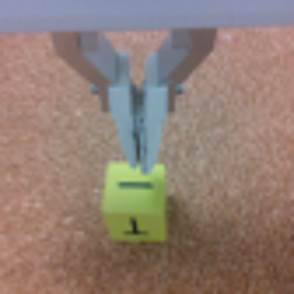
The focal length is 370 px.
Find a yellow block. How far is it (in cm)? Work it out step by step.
Position in the image: (134, 204)
Endpoints: (134, 169), (134, 239)
Span in pixels = 239 − 169 = 70 px
True span ≈ 4.2 cm
Distance from the camera = focal length × true span ÷ span in pixels = 370 × 4.2 ÷ 70 = 22.2 cm
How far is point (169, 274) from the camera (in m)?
0.213
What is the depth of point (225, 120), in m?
0.285
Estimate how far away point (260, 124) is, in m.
0.280
